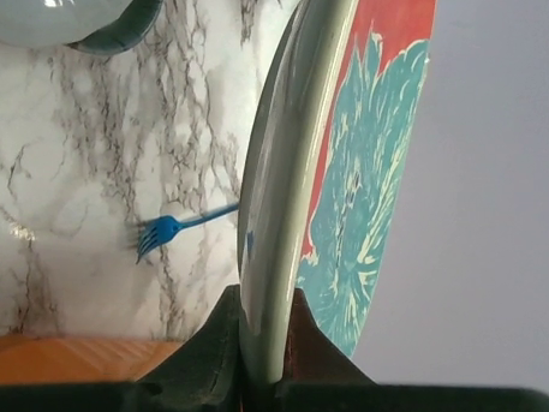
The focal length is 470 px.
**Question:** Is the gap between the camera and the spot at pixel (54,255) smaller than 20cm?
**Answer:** No.

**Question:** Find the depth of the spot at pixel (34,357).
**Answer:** 27.4cm.

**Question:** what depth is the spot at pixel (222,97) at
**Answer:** 39.5cm.

